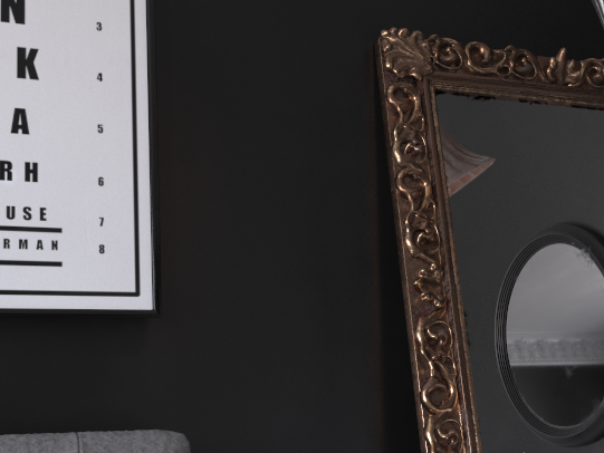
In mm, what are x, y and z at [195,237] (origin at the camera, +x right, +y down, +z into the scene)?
(-219, 22, 2041)

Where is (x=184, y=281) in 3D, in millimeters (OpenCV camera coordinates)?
(-238, 113, 2008)

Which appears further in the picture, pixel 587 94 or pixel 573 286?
pixel 587 94

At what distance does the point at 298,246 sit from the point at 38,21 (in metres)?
0.70

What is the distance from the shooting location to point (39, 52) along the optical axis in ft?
6.41

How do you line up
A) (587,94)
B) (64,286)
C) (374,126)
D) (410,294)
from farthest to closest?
(587,94) > (374,126) > (410,294) > (64,286)

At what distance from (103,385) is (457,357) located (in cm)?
73

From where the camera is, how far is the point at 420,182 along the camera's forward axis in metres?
2.21

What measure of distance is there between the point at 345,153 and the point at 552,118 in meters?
0.56

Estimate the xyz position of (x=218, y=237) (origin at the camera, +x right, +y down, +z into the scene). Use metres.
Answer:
(-0.17, 0.02, 2.06)

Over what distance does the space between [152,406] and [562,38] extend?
1408 millimetres

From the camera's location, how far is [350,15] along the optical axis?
7.58ft

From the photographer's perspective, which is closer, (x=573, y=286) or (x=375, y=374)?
(x=375, y=374)

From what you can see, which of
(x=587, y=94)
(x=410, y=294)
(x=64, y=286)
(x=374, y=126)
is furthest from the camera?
(x=587, y=94)

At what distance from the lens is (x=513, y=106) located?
93.9 inches

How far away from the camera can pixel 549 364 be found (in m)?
2.19

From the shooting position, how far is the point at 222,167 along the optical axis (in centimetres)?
210

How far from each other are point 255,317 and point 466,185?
586 mm

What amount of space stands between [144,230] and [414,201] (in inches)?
24.0

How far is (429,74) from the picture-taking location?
2.29 metres

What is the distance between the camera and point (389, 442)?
2.10 m

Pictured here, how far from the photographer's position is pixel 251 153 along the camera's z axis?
2.13 m

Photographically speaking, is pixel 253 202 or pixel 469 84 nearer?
pixel 253 202
